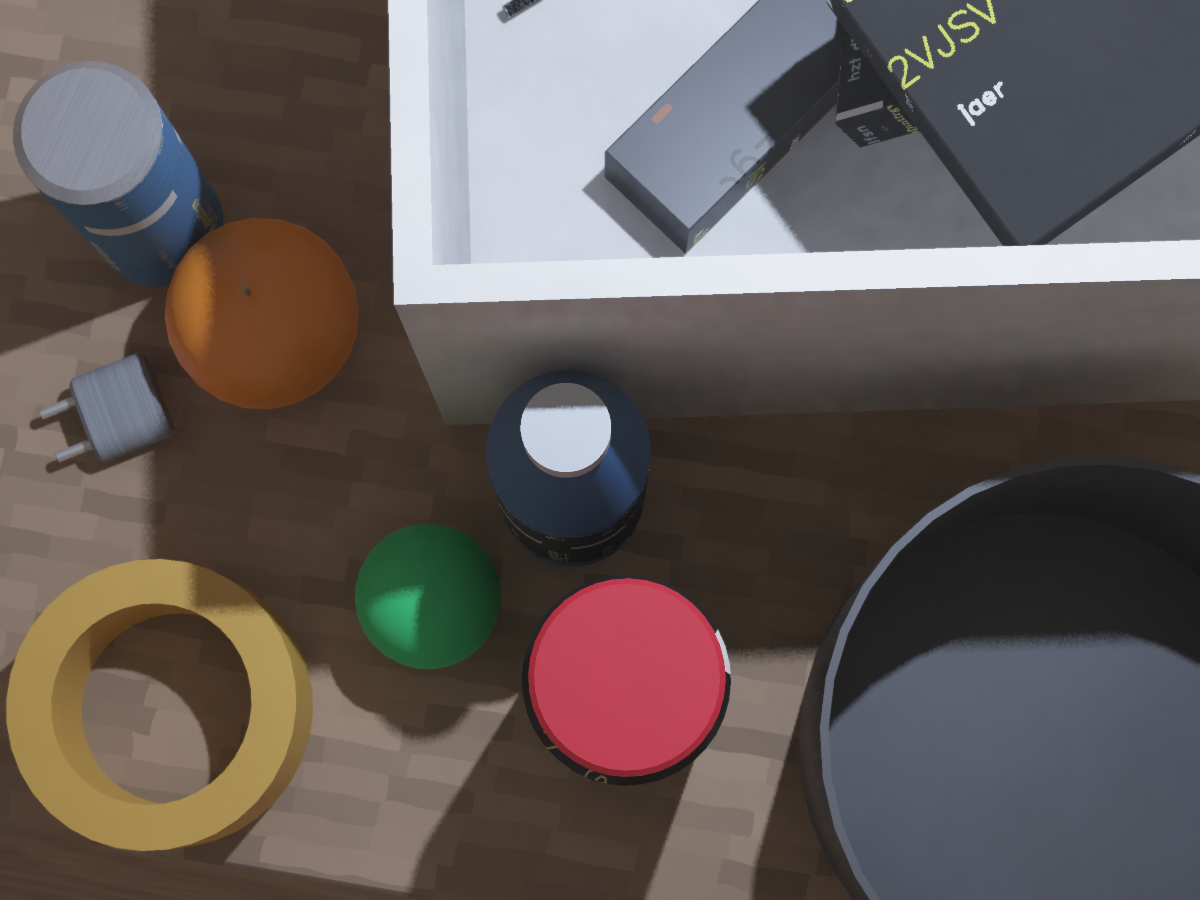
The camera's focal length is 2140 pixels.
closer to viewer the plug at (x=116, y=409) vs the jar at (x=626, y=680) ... the jar
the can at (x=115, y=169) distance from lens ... 29.7 inches
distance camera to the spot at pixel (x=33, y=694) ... 31.9 inches
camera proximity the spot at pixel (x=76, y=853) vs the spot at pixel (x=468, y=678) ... the spot at pixel (x=468, y=678)
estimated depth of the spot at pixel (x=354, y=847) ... 33.4 inches
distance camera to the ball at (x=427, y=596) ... 31.8 inches
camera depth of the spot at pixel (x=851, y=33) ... 31.2 inches
